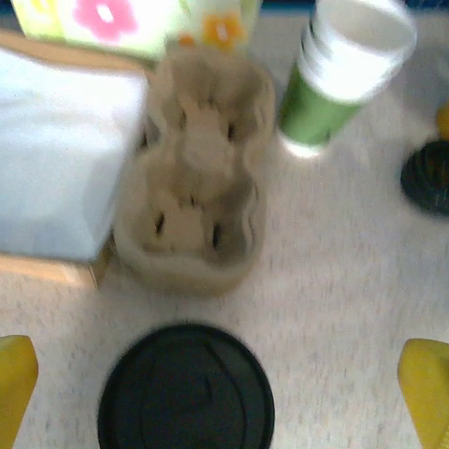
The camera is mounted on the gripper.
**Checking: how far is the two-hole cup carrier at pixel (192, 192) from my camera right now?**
About 29.8 centimetres.

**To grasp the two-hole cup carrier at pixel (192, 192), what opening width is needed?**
About 10.1 centimetres.

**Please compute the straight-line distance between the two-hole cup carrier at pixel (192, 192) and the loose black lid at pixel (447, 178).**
About 29.1 centimetres.

